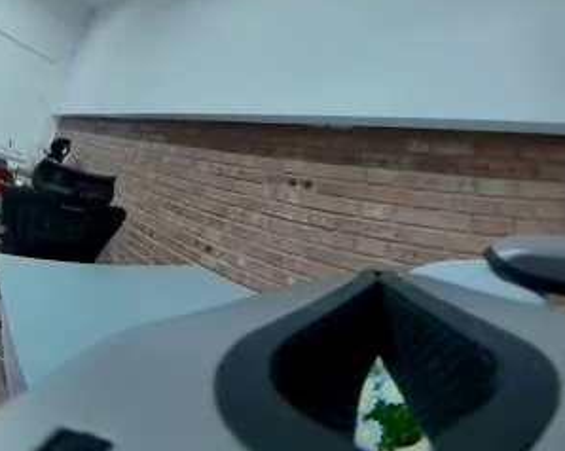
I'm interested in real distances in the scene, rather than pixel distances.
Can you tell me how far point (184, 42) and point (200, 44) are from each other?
0.616ft

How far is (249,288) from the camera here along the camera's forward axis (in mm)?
1209

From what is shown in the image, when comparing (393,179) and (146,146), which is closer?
(393,179)

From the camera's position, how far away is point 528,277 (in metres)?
0.108

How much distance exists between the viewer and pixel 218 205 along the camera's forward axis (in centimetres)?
135.0

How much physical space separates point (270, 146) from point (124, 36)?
214.1 cm

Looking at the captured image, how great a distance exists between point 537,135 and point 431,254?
1.586ft

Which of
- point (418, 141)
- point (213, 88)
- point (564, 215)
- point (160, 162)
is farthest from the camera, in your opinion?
point (160, 162)

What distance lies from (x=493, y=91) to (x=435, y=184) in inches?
13.05

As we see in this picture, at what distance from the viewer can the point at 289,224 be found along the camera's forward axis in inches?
43.46

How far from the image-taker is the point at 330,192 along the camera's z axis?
0.999 m

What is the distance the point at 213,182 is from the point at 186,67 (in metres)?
0.642

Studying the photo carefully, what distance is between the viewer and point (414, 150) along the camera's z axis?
814 mm

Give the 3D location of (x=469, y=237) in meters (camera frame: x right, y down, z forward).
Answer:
(0.515, 0.064, 0.714)

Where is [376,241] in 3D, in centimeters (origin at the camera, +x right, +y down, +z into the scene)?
(28.8, 6.0, 89.3)

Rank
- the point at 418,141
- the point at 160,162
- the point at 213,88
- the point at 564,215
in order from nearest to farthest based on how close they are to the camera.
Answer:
the point at 564,215, the point at 418,141, the point at 213,88, the point at 160,162

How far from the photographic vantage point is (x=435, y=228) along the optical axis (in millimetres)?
777

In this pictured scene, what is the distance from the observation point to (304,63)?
3.041 ft

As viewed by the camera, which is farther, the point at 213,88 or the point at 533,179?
the point at 213,88

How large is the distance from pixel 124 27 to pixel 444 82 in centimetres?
294.6

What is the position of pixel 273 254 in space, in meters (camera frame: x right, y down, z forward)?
(-0.032, 0.110, 1.141)

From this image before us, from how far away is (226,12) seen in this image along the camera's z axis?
50.25 inches

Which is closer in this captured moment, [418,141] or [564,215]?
[564,215]
